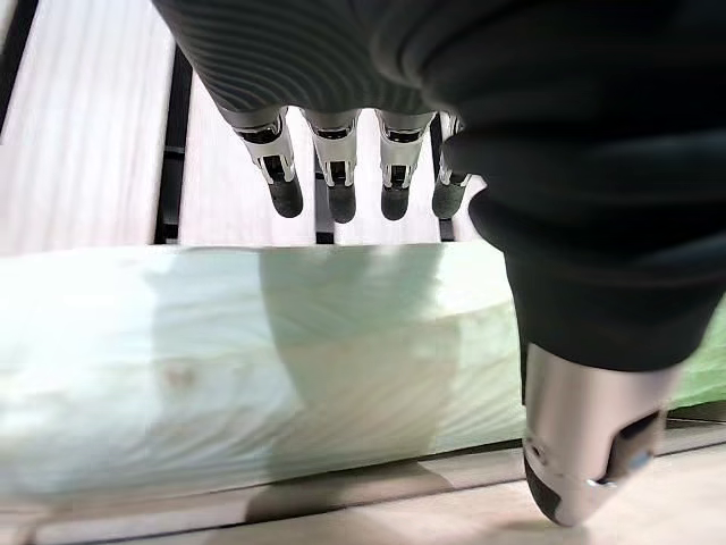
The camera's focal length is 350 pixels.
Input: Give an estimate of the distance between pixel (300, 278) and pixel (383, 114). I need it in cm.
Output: It's about 6.2 cm.
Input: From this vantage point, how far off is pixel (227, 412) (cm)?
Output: Somewhere near 8.5 cm.
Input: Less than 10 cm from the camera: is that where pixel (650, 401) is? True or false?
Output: true
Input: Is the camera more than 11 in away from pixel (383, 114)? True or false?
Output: false
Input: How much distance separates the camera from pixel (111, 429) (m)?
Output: Pixel (111, 429) sits about 0.079 m away.
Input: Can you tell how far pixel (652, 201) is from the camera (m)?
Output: 0.044 m or so.
